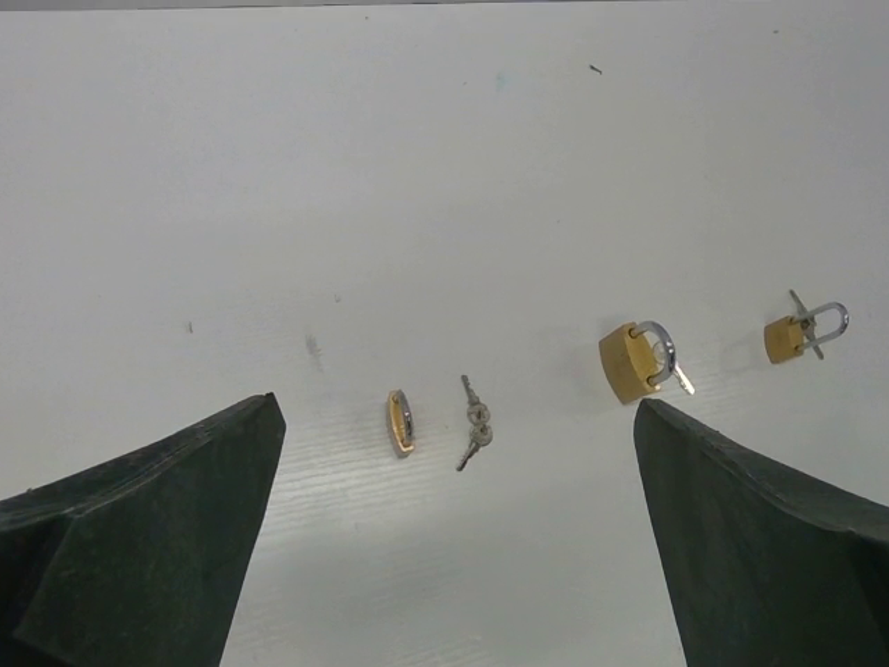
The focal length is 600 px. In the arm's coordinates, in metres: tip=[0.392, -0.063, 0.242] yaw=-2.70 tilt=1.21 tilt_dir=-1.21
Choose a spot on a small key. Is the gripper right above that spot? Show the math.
Small key: at (481, 431)
Spot straight below the gripper: (395, 484)
Error right in the image ≈ 0.054 m
Error up in the image ≈ 0.035 m
Image right, in the arm's axes = (cos(yaw), sin(yaw)) = (cos(-2.70), sin(-2.70)) = (-0.904, -0.427)
Image up, in the arm's axes = (-sin(yaw), cos(yaw)) = (0.427, -0.904)
Move = error right * image right + error up * image up = 0.054 * (-0.904, -0.427) + 0.035 * (0.427, -0.904) = (-0.034, -0.055) m
New position = tip + move = (0.392, -0.063) + (-0.034, -0.055) = (0.358, -0.118) m
Length of the move = sqrt((-0.034)^2 + (-0.055)^2) = 0.065 m
Lined up (within 0.02 m)? 0.065 >= 0.02, so no
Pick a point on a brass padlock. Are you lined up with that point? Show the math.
Brass padlock: at (792, 339)
Spot straight below the gripper: (395, 484)
Error right in the image ≈ 0.281 m
Error up in the image ≈ 0.107 m
Image right, in the arm's axes = (cos(yaw), sin(yaw)) = (cos(-2.70), sin(-2.70)) = (-0.904, -0.427)
Image up, in the arm's axes = (-sin(yaw), cos(yaw)) = (0.427, -0.904)
Move = error right * image right + error up * image up = 0.281 * (-0.904, -0.427) + 0.107 * (0.427, -0.904) = (-0.208, -0.217) m
New position = tip + move = (0.392, -0.063) + (-0.208, -0.217) = (0.184, -0.280) m
Length of the move = sqrt((-0.208)^2 + (-0.217)^2) = 0.301 m
Lined up (within 0.02 m)? 0.301 >= 0.02, so no
